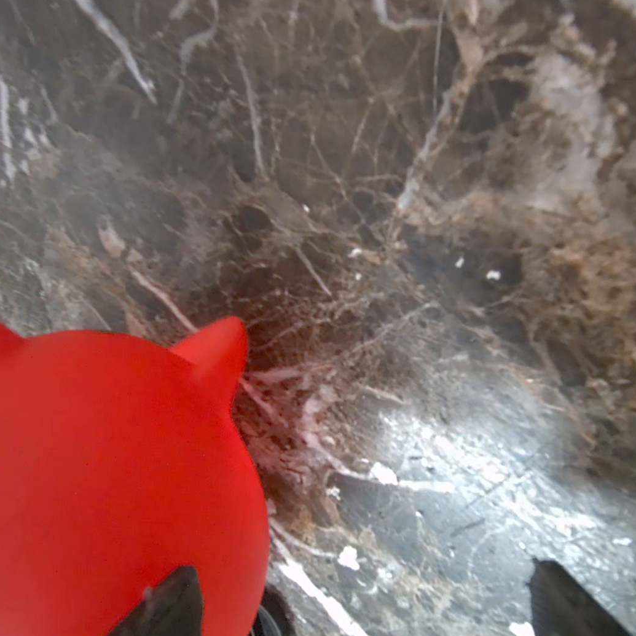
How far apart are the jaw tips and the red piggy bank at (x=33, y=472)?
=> 7.9 cm
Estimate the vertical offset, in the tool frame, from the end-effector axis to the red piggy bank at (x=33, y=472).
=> up by 2.4 cm
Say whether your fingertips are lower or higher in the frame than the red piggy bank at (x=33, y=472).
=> lower
